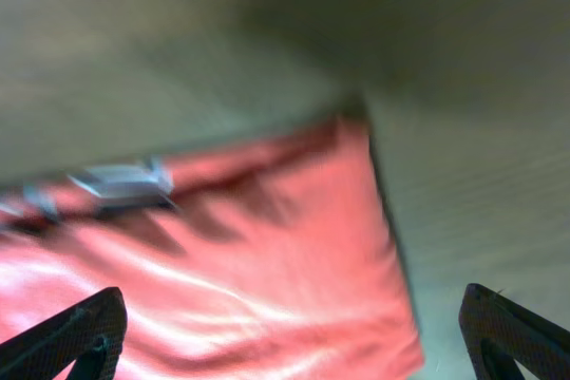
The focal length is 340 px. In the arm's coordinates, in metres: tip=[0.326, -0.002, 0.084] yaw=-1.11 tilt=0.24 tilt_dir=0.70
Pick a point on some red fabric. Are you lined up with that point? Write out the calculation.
Red fabric: at (257, 276)
Where the gripper would land: (300, 221)
Offset right in the image: about -0.024 m
Offset up in the image: about -0.033 m
Image right, in the arm's axes = (cos(yaw), sin(yaw)) = (cos(-1.11), sin(-1.11)) = (0.445, -0.896)
Image up, in the arm's axes = (-sin(yaw), cos(yaw)) = (0.896, 0.445)
Move = offset right * image right + offset up * image up = -0.024 * (0.445, -0.896) + (-0.033) * (0.896, 0.445) = (-0.040, 0.007) m
Goal = tip + move = (0.326, -0.002) + (-0.040, 0.007) = (0.286, 0.005) m
Length of the move = sqrt((-0.040)^2 + 0.007^2) = 0.041 m
Lined up (within 0.02 m)? 0.041 >= 0.02, so no
